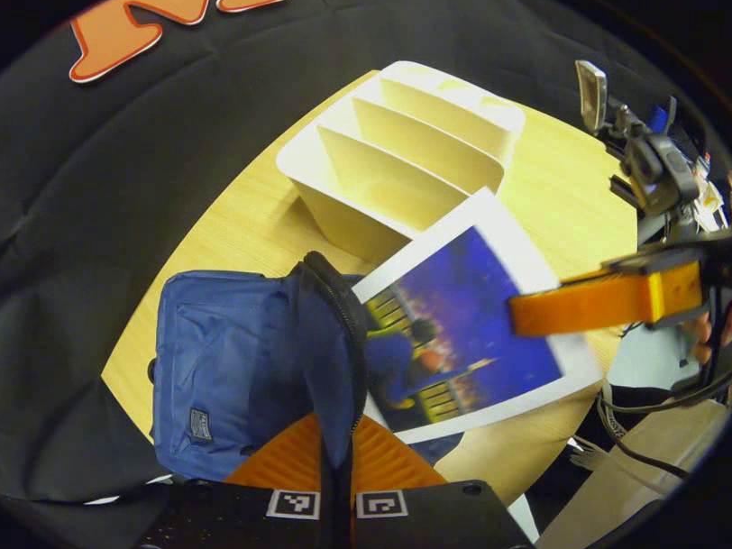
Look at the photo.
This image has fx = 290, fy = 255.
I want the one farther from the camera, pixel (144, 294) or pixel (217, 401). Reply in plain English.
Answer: pixel (144, 294)
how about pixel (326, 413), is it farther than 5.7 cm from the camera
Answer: Yes
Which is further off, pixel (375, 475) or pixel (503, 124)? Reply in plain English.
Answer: Pixel (503, 124) is the farther one.
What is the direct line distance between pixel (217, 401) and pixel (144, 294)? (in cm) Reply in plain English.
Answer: My estimate is 32.9 cm.
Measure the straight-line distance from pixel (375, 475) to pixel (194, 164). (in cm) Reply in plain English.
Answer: About 52.5 cm apart.
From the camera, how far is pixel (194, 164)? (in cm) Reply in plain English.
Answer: I'd estimate 39.7 cm.
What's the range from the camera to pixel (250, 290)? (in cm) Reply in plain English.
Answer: Depth: 34.7 cm.
